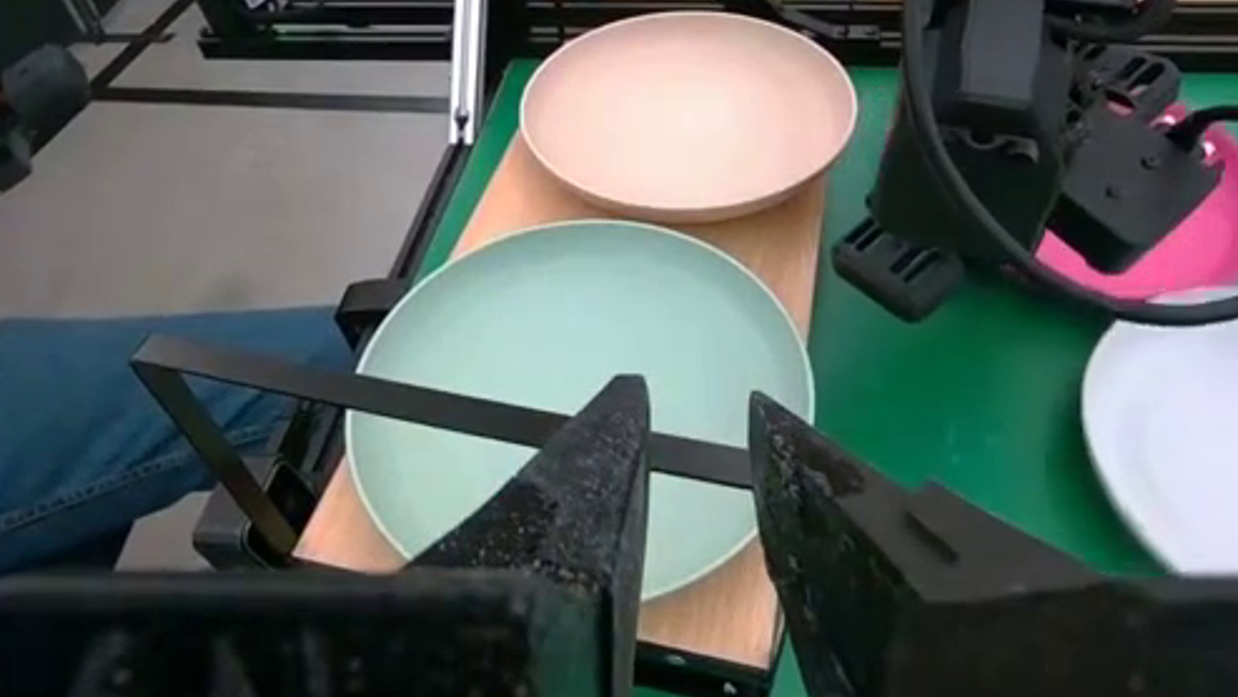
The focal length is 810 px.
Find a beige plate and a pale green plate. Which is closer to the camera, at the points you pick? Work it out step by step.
Beige plate: pixel (690, 106), depth ≈ 52.0 cm
Pale green plate: pixel (585, 302), depth ≈ 40.5 cm
Depths: 40.5 < 52.0
Answer: pale green plate
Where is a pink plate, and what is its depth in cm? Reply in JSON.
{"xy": [1214, 251], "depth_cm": 45.2}
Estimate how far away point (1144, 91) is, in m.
0.360
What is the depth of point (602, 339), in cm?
39.7
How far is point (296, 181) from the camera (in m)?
1.846
